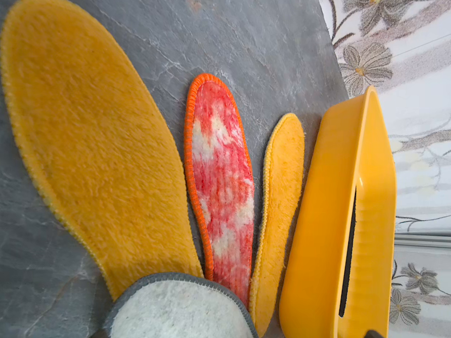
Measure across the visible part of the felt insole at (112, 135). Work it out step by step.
Real size ≈ 7.6 cm
Opposite edges: (30, 176), (159, 113)
Apparent size = √((159 − 30)² + (176 − 113)²) = 144 px
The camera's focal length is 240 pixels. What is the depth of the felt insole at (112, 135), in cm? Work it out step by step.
Distance from the camera = focal length × real size / apparent size = 240 × 7.6 / 144 = 12.7 cm
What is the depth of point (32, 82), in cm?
10.8
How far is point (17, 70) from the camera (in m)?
0.105
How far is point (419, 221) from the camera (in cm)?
77.2
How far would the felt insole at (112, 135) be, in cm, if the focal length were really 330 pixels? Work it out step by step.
Distance from the camera = focal length × real size / apparent size = 330 × 7.6 / 144 = 17.4 cm
